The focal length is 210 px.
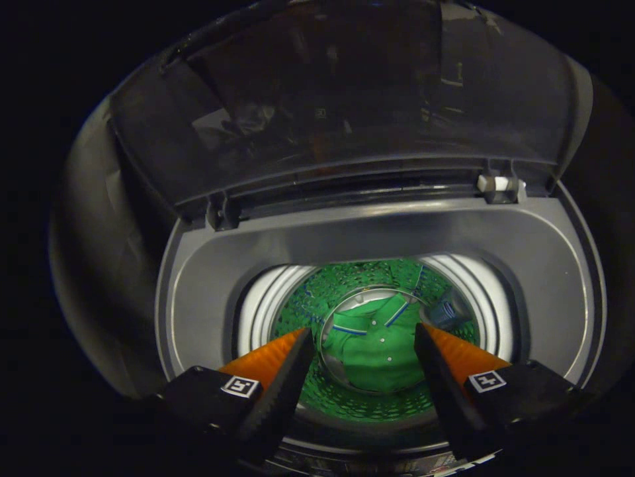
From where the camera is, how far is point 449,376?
2.57 inches

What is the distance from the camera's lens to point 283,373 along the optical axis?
0.089 metres

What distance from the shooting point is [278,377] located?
0.085 m

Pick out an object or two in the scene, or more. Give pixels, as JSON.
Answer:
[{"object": "dark see-through lid", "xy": [356, 99]}, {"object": "grey top deck", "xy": [395, 229]}, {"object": "washing machine drum", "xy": [303, 305]}, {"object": "white ring", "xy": [264, 305]}, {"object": "green shirt", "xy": [375, 351]}]

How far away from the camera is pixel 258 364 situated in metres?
0.097

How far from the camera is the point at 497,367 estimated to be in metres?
0.057
